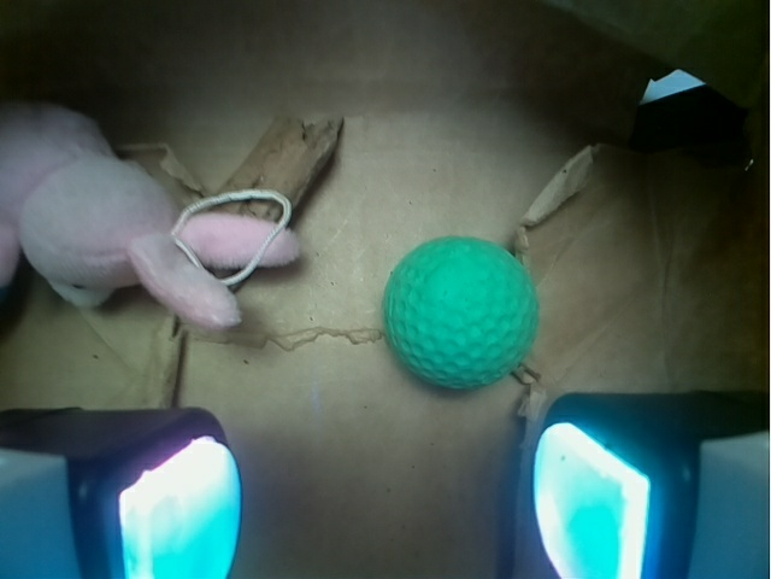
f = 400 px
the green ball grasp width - 3.7 centimeters
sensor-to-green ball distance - 8.8 centimeters
